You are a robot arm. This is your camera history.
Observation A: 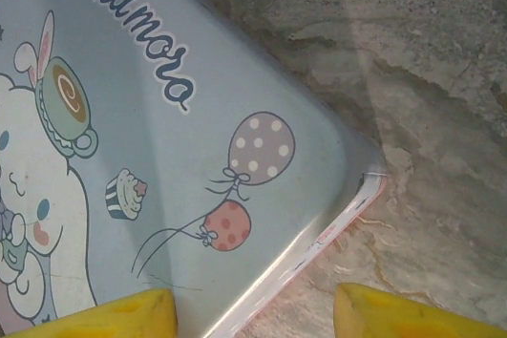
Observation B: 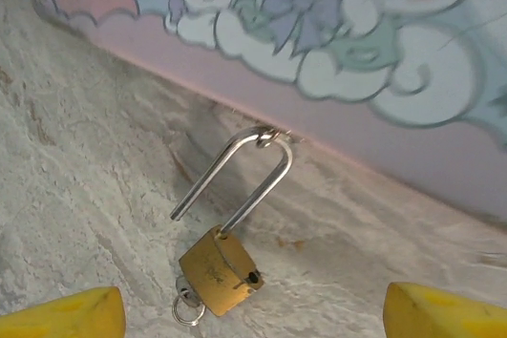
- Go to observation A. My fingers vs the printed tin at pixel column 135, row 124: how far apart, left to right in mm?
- 33 millimetres left
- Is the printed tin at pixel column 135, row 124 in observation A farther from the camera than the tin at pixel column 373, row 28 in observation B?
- yes
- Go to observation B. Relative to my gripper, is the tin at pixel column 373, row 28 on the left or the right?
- right
